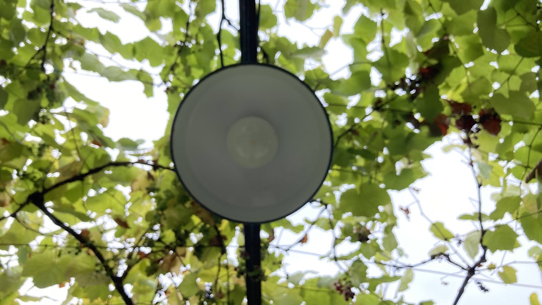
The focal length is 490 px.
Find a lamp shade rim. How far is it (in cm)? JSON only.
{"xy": [257, 211], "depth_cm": 93.1}
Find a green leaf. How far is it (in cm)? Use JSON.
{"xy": [364, 200], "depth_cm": 122.8}
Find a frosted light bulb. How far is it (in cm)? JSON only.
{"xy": [252, 142], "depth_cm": 93.0}
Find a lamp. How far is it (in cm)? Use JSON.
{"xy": [251, 143], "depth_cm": 93.0}
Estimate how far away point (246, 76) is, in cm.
91.5
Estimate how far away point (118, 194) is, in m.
1.423
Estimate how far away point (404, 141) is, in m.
1.223
